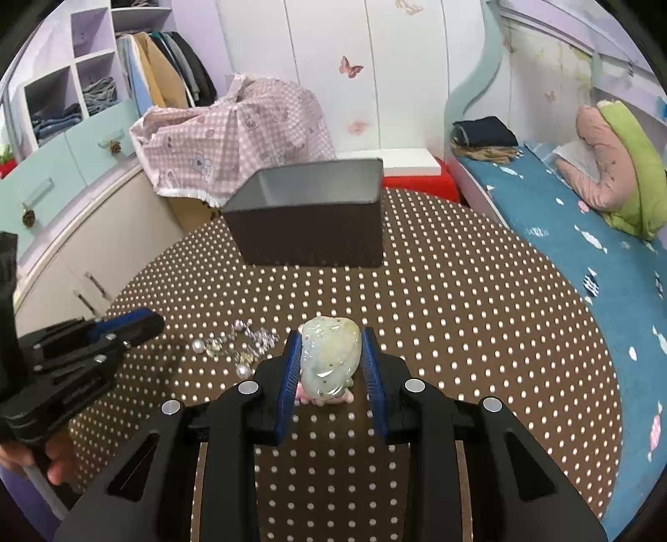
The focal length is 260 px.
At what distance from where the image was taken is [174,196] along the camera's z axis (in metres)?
0.780

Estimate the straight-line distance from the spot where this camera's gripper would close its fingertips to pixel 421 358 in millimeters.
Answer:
76

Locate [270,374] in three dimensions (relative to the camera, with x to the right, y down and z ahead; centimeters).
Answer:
(-2.1, 3.6, 9.0)

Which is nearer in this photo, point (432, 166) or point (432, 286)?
point (432, 286)

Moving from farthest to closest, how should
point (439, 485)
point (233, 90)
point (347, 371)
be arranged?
point (233, 90), point (347, 371), point (439, 485)

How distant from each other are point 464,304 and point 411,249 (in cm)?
7.9

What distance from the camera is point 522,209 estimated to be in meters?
0.721

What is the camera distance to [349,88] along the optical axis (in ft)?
3.624

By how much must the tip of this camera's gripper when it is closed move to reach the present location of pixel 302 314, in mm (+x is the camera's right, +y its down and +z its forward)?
(-23, -6, 81)

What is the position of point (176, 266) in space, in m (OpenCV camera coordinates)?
(-0.197, -0.015, 0.294)

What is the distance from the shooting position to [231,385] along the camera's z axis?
171mm

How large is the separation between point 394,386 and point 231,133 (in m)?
0.776

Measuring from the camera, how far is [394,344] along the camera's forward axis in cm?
17.7

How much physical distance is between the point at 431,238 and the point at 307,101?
3.596ft

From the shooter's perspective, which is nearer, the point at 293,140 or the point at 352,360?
the point at 352,360

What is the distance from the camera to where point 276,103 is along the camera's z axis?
0.788 metres

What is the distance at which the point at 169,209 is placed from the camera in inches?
34.65

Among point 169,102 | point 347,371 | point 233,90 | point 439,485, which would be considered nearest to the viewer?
point 439,485

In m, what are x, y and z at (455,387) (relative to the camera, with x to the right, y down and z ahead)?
(0.083, 0.072, 0.144)

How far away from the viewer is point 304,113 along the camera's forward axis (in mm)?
974

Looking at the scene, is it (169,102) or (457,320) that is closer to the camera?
(457,320)

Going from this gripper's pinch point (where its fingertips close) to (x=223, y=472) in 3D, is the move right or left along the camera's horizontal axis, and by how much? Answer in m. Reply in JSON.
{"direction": "left", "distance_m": 0.026}

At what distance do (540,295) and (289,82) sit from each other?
127.2 centimetres

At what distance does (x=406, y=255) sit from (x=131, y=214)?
0.914 m

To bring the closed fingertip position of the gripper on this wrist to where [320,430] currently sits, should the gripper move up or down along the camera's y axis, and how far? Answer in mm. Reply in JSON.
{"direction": "down", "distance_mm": 59}

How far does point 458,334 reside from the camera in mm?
171

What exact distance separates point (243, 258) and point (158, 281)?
0.437ft
